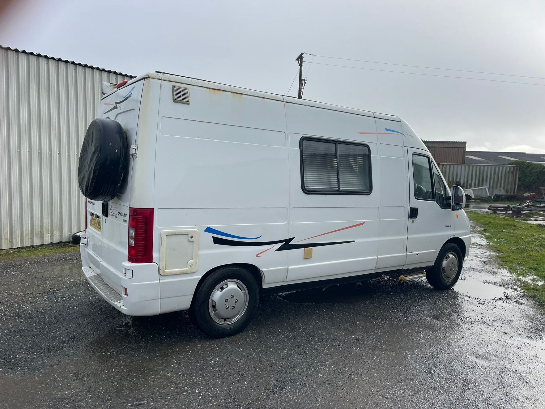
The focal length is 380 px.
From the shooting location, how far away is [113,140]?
358 cm

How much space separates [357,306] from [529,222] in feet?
40.8

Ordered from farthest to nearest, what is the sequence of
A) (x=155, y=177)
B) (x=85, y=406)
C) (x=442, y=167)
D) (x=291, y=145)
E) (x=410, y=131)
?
(x=442, y=167)
(x=410, y=131)
(x=291, y=145)
(x=155, y=177)
(x=85, y=406)

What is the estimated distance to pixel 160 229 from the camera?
3.58 meters

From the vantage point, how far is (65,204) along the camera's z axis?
28.1 ft

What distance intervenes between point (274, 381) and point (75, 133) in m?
7.58

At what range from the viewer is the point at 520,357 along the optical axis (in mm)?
4055

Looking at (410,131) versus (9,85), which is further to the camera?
(9,85)

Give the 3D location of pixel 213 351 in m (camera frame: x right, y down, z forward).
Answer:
(-0.58, 1.47, 3.81)

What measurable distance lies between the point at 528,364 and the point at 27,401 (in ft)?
15.1

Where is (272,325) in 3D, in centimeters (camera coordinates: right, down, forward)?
(0, 144, 455)

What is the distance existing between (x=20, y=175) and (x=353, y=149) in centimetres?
696

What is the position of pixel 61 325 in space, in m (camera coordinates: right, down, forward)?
(-2.35, 1.35, 4.25)

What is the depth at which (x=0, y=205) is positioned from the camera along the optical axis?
774 centimetres

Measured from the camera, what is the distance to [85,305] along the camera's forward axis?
192 inches

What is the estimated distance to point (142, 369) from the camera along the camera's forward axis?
3428 mm

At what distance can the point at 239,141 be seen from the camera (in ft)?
13.3

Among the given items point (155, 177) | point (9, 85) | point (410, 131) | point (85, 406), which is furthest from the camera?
point (9, 85)

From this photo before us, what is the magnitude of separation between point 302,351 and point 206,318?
1045mm

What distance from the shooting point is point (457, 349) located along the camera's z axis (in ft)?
13.6

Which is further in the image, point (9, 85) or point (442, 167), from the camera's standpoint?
point (442, 167)

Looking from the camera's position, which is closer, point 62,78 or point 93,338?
point 93,338

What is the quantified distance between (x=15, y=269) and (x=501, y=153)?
48971mm
